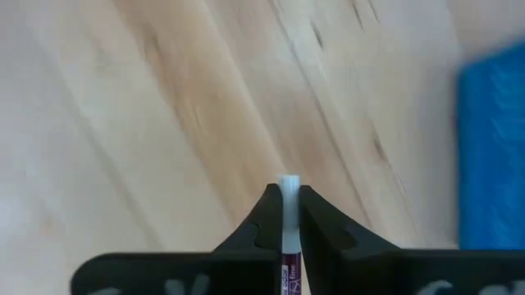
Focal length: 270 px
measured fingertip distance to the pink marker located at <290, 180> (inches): 0.4
